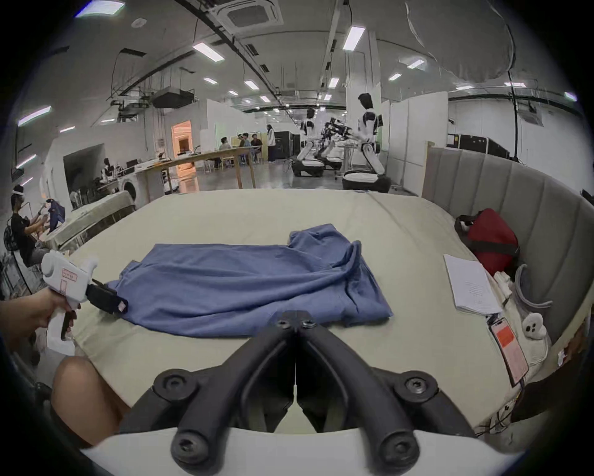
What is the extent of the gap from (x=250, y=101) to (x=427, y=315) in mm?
9105

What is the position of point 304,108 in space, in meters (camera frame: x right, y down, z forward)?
(0.332, -5.823, 6.508)

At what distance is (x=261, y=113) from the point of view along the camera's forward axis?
6.68 m

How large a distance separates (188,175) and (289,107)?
5.31 metres

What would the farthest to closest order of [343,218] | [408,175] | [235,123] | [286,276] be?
[235,123], [408,175], [343,218], [286,276]

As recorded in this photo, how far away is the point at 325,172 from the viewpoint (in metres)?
4.36

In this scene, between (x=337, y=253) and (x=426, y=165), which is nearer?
(x=337, y=253)

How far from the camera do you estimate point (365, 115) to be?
187.4 centimetres

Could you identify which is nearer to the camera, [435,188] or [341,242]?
[341,242]

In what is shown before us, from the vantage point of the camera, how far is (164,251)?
1.512 ft

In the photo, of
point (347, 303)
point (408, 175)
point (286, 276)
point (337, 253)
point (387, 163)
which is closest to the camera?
point (347, 303)

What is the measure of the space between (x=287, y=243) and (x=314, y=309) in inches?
10.37

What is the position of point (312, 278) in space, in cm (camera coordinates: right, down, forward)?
(2.9, 7.7, 32.8)

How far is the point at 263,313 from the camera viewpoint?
0.28m

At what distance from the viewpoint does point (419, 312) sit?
0.27 m

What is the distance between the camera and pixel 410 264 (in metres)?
0.40

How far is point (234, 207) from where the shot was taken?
31.31 inches

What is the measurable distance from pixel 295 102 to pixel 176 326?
29.595 feet

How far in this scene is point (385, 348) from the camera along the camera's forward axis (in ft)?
0.73

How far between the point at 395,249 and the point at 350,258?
21.0cm

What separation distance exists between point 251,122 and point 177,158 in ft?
21.40

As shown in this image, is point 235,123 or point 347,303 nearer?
point 347,303

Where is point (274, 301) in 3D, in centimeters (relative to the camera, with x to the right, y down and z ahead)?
(-4.0, 11.4, 30.1)
